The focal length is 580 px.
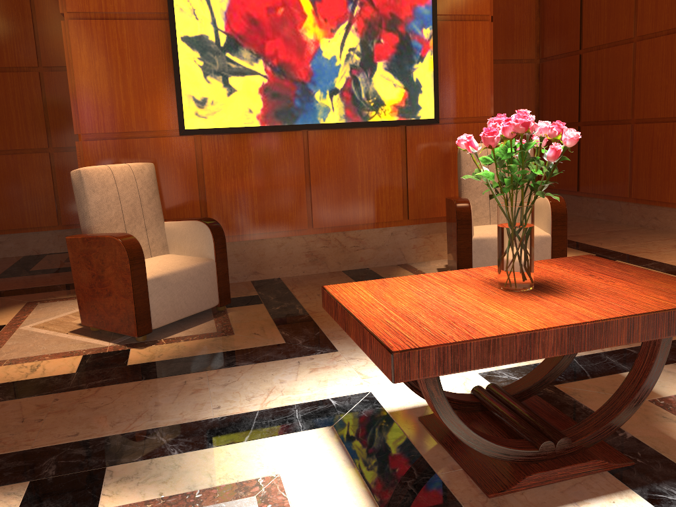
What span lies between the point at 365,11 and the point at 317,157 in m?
1.14

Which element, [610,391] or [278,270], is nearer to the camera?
[610,391]

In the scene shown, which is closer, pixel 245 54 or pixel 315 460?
pixel 315 460

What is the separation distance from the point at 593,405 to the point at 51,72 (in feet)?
18.8

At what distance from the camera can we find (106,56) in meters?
3.98

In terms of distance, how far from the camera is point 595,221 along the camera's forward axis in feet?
21.2

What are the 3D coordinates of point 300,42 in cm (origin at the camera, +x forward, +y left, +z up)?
(426, 27, 137)

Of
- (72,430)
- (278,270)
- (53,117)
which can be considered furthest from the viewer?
(53,117)

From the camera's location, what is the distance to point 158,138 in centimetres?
415

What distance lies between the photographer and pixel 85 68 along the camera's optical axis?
396 cm

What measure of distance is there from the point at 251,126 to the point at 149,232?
3.62 ft

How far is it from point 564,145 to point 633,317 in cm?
54

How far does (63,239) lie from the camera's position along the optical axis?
6.15 meters

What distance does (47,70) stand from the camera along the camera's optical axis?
19.3ft

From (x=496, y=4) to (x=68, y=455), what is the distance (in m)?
6.72

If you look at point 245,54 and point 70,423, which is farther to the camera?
point 245,54

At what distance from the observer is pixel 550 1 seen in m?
7.00

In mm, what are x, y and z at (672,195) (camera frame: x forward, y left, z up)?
(5527, -3159, 331)

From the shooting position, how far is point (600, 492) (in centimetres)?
173

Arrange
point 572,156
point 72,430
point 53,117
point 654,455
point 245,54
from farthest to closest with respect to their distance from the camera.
point 572,156 → point 53,117 → point 245,54 → point 72,430 → point 654,455

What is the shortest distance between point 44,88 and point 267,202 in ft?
10.1

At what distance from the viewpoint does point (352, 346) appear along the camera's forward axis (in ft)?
9.87

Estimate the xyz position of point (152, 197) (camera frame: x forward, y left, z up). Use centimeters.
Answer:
(376, 119, 21)
